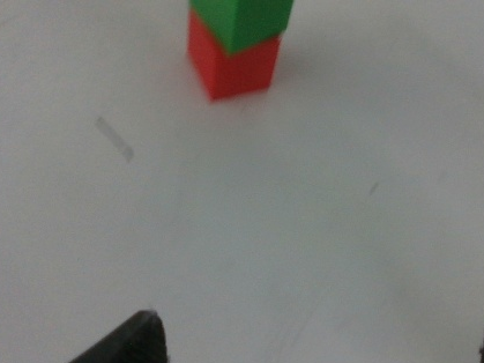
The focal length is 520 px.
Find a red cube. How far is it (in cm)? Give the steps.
Pixel: (236, 64)
Opposite edges: (188, 50), (271, 76)
Span in the image = sqrt((271 - 188)**2 + (76 - 50)**2) = 87 px
Real span ~ 6.6 cm
Distance = focal length * real span / span in the image = 520 * 6.6 / 87 = 39.4 cm
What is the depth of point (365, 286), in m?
0.371
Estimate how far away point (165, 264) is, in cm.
34.4
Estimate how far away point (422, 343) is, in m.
0.361
